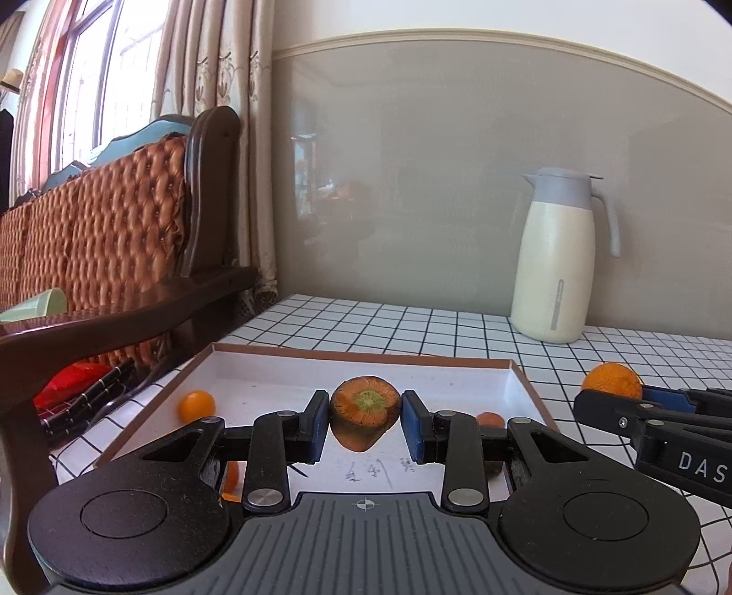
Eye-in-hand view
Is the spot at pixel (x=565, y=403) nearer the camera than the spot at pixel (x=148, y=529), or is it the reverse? The spot at pixel (x=148, y=529).
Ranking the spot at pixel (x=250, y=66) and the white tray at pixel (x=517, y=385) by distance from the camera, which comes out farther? The spot at pixel (x=250, y=66).
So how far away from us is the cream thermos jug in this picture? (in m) 0.450 m.
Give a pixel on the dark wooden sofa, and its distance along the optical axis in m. (x=137, y=220), 0.558 m
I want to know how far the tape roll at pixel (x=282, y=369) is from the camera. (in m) I can't see the tape roll here.
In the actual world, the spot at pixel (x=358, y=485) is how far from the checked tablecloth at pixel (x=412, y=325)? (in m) 0.347 m.
